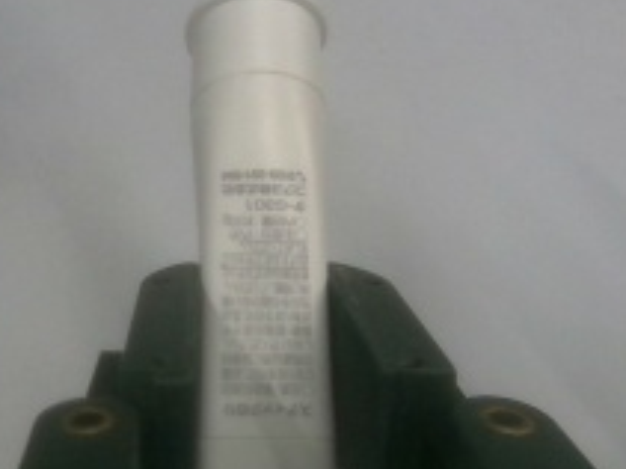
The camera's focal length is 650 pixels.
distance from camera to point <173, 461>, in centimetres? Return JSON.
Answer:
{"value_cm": 6.8}
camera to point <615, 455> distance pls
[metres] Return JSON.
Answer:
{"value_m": 0.176}
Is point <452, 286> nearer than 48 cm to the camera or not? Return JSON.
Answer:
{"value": true}
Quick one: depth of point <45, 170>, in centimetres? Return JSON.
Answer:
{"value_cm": 20.1}
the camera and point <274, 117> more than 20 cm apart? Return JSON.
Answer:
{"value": false}
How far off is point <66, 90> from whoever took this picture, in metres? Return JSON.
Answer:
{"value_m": 0.222}
